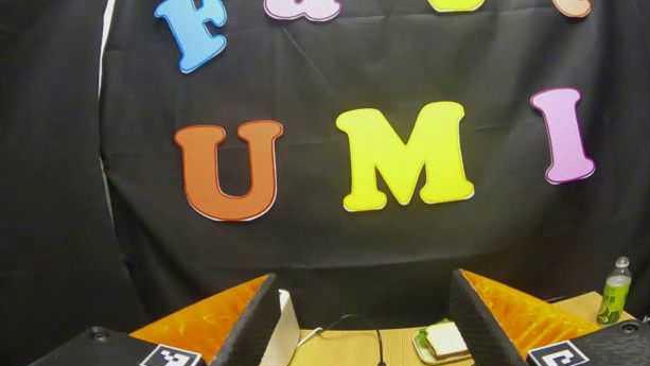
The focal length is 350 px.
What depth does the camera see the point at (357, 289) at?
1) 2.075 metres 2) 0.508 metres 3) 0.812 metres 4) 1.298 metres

3) 0.812 metres

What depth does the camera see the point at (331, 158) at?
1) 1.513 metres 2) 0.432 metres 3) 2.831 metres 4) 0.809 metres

4) 0.809 metres

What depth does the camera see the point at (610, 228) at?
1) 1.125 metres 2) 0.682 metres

2) 0.682 metres

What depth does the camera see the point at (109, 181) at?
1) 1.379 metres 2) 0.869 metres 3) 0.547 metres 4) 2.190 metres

2) 0.869 metres

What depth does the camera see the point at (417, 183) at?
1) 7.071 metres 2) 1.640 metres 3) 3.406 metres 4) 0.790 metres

4) 0.790 metres

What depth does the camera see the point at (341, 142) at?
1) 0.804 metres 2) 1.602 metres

1) 0.804 metres

